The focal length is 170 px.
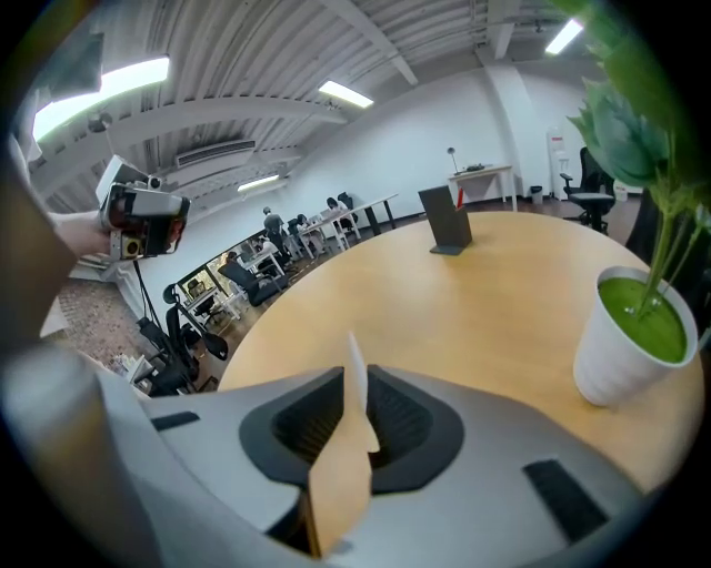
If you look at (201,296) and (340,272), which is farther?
(201,296)

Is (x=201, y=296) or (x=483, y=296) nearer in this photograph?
(x=483, y=296)

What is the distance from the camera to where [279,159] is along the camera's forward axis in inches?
136.00

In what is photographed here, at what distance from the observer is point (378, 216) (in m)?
4.19

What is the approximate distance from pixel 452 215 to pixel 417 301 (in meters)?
0.21

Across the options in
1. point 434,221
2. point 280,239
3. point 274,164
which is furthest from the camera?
point 274,164

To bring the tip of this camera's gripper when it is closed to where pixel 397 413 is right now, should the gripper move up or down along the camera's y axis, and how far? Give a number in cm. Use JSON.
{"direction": "down", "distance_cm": 1.8}

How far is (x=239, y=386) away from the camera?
273 millimetres

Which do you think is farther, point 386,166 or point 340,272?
point 386,166

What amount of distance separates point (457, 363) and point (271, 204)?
6423mm

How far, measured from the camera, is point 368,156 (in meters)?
3.31

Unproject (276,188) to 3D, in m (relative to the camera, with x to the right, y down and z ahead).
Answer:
(-2.488, -2.981, 4.634)

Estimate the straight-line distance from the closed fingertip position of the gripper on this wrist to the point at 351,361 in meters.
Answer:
0.15

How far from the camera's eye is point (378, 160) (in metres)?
3.26

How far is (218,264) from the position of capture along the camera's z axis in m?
4.17

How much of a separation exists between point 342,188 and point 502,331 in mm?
4730

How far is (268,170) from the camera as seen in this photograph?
14.394 feet

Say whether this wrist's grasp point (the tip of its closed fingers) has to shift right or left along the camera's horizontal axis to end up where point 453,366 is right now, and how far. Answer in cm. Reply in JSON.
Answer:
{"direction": "right", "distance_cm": 12.3}

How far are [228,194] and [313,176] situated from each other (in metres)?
2.50

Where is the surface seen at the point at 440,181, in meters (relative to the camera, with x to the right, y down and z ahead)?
(1.779, -2.076, 2.932)

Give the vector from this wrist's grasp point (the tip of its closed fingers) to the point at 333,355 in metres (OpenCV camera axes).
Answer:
(-0.027, 0.071, 0.158)

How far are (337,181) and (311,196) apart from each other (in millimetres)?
1106

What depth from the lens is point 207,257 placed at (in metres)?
3.84

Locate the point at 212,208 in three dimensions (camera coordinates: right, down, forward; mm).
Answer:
(-3728, -1942, 3414)

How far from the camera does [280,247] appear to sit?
3.65m

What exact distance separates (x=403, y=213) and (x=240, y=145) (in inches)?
143.79

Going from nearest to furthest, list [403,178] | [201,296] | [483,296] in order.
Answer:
[483,296]
[201,296]
[403,178]
